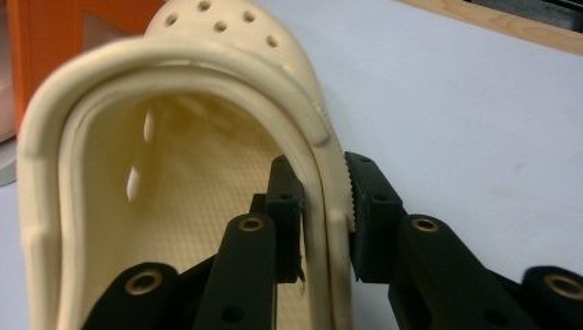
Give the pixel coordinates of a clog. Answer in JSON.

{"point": [171, 171]}

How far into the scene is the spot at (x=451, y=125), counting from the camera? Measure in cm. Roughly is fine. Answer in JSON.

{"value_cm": 20}

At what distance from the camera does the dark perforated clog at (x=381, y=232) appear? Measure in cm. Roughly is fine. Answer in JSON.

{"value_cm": null}

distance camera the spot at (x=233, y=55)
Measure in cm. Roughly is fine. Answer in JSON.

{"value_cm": 8}

